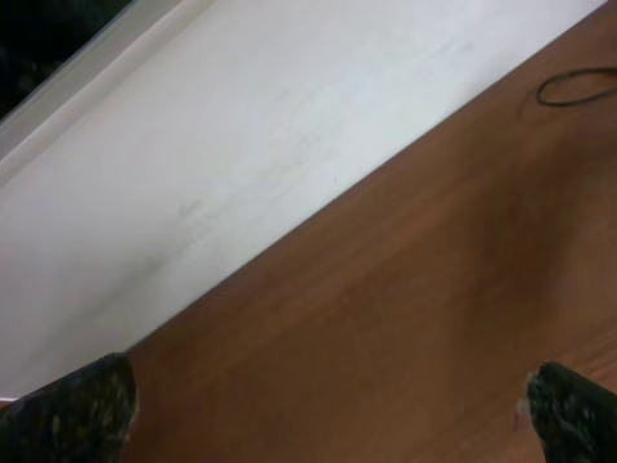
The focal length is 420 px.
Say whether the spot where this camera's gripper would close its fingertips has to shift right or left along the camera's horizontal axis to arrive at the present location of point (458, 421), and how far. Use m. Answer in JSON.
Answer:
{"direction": "right", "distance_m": 0.171}

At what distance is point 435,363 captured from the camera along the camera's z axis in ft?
1.71

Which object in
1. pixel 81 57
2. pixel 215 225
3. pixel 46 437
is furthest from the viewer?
pixel 215 225

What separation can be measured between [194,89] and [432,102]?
0.35 m

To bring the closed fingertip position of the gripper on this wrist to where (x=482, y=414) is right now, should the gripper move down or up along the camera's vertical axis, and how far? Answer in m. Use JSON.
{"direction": "down", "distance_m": 0.180}

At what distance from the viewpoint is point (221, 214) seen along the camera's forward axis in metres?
0.64

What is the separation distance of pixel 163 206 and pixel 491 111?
0.51 m

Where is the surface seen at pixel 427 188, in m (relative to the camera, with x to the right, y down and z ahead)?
(0.183, -0.066, 0.627)

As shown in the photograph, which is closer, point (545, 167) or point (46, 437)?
point (46, 437)

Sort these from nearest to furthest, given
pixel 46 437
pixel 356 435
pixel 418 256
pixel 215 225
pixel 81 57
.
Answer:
1. pixel 46 437
2. pixel 81 57
3. pixel 356 435
4. pixel 418 256
5. pixel 215 225

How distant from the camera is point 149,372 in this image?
763mm

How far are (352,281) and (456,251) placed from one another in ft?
0.52

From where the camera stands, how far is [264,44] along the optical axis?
1.547 feet

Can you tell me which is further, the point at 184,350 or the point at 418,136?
the point at 184,350

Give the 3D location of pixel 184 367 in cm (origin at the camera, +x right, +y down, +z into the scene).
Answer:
(-20.9, 23.1, 72.7)

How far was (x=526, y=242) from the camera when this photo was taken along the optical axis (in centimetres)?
52.1

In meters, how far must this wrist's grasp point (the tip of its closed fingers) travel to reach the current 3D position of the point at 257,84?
0.47

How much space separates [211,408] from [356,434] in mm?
251

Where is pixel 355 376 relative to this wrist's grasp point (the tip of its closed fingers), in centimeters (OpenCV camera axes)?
(5.8, 16.4, 47.3)

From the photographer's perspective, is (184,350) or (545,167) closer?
(545,167)

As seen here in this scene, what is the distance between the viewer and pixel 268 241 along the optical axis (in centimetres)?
73.0

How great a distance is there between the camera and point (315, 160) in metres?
0.63

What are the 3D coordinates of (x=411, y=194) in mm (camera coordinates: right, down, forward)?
(161, -57, 637)

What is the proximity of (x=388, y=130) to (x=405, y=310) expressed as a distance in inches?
10.77

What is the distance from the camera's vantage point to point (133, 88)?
460mm

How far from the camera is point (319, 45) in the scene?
495 millimetres

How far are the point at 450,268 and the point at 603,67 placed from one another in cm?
36.5
